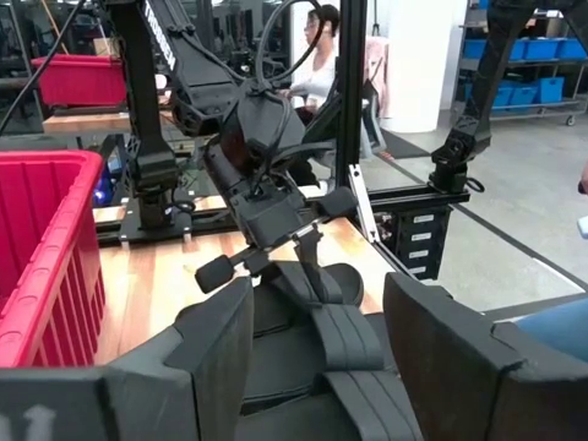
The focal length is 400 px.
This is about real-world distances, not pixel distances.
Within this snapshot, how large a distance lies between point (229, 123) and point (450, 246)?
244.1 centimetres

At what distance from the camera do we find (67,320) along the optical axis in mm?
336

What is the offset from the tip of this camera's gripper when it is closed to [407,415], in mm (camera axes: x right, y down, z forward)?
(85, 139, 212)

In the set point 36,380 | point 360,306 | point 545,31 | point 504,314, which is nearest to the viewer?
point 36,380

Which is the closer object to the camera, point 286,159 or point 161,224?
point 286,159

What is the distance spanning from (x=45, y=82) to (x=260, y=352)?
219.5 cm

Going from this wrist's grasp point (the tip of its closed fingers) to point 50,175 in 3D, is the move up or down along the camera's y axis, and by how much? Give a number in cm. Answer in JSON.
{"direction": "up", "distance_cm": 7.7}

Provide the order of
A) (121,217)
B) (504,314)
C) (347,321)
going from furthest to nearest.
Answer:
(504,314) → (121,217) → (347,321)

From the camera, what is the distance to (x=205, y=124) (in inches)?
15.92

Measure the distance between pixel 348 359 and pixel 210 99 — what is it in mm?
302

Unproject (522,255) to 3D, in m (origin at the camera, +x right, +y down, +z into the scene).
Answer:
(1.415, 0.217, 2.471)

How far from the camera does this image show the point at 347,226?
76.2cm

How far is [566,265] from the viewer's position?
7.655ft

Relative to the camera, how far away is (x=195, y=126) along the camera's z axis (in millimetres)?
413

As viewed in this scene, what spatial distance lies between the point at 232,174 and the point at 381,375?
0.244m

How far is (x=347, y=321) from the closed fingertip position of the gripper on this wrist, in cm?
33.7

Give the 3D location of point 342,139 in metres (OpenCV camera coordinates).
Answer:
(0.089, -0.150, 0.734)

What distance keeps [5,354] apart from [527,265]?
8.761ft

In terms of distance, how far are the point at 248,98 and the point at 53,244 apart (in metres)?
0.205

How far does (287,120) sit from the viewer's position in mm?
372

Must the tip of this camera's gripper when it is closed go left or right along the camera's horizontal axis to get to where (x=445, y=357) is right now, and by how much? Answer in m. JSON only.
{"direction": "right", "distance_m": 0.021}

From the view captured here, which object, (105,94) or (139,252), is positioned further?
(105,94)

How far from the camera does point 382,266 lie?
0.633m

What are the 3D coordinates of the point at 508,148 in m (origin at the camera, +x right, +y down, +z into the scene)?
(2.431, -0.811, 4.521)

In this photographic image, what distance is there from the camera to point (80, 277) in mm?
399

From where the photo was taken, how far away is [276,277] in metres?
0.486

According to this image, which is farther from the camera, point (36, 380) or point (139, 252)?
point (139, 252)
